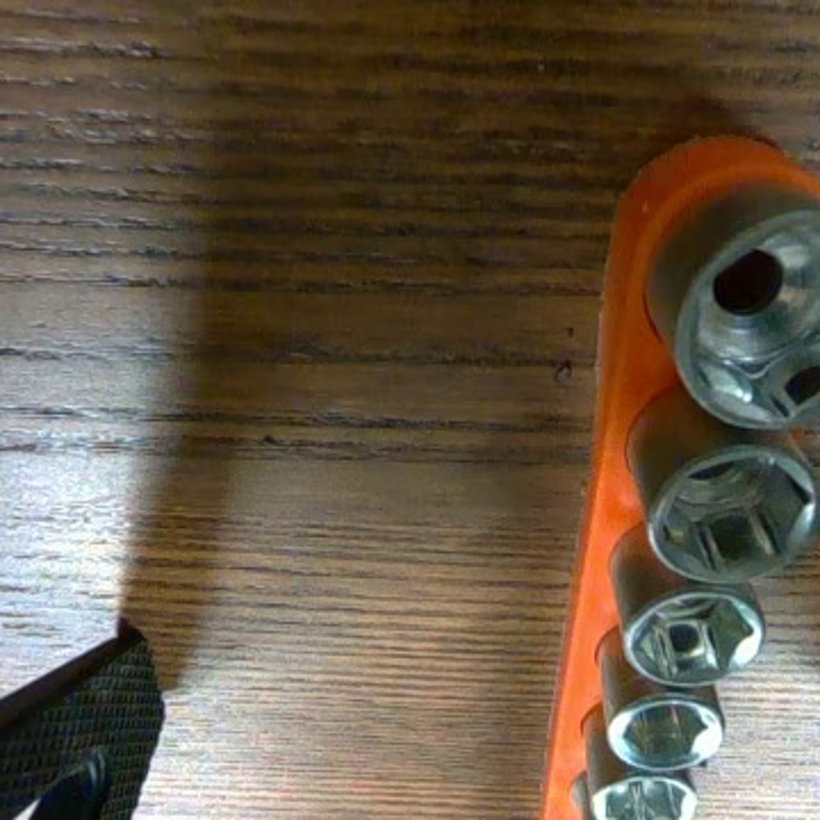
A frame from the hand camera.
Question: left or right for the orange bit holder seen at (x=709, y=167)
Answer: Right

